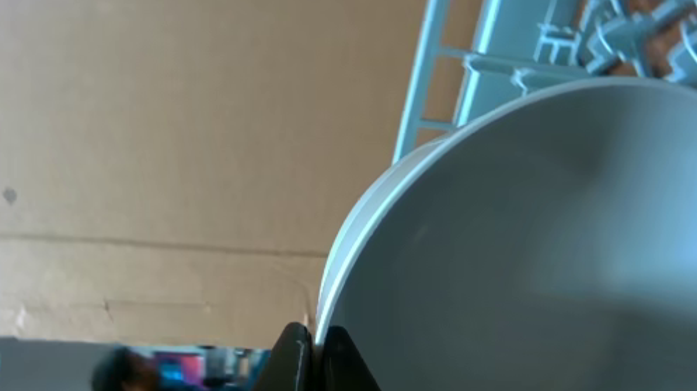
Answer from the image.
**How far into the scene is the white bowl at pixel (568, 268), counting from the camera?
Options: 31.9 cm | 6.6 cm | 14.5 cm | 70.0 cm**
14.5 cm

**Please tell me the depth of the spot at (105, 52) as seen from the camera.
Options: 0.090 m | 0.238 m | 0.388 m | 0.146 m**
0.388 m

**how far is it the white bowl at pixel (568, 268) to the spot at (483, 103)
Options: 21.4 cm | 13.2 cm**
21.4 cm

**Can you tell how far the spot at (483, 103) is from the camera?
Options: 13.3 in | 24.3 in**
13.3 in

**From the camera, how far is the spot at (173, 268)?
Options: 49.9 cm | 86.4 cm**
49.9 cm

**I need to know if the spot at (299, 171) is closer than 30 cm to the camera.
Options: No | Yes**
No

